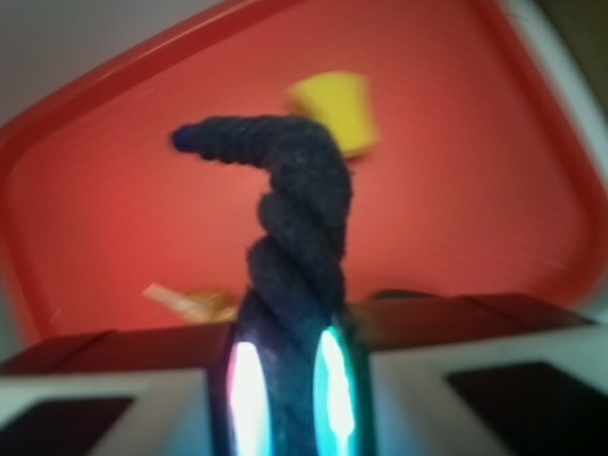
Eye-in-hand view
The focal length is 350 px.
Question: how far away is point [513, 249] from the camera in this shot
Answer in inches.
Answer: Around 9.3 in

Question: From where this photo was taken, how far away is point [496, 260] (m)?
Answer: Around 0.235 m

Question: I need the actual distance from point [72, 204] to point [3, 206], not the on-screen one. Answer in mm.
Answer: Around 58 mm

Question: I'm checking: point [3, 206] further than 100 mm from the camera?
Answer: Yes

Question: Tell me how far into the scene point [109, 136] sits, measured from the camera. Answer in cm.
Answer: Around 23.9 cm

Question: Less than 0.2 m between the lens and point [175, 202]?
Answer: No

